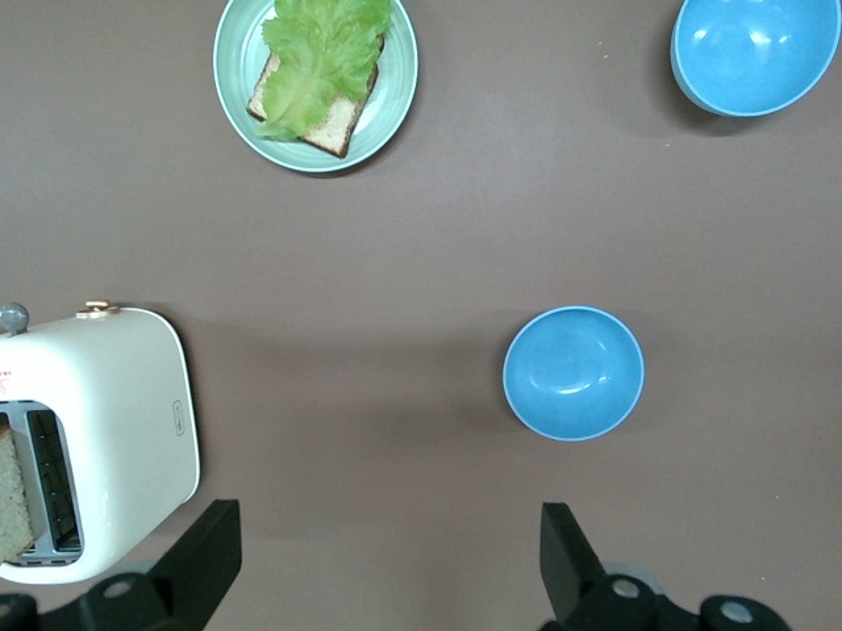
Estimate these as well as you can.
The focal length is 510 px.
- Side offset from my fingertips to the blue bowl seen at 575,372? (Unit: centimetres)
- 16.7 cm right
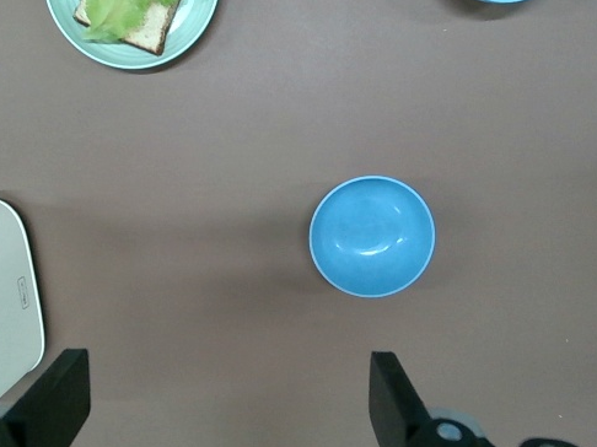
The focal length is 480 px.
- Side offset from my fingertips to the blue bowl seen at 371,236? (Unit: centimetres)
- 13.7 cm right
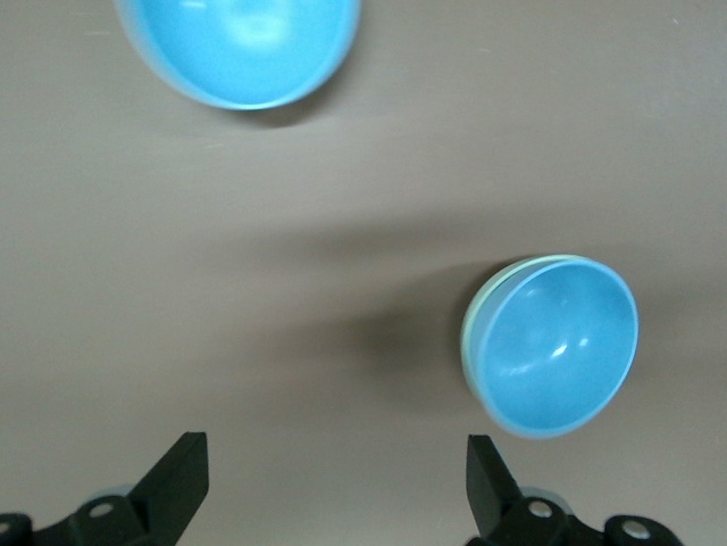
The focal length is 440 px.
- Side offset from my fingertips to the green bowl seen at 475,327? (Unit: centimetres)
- 9.1 cm right
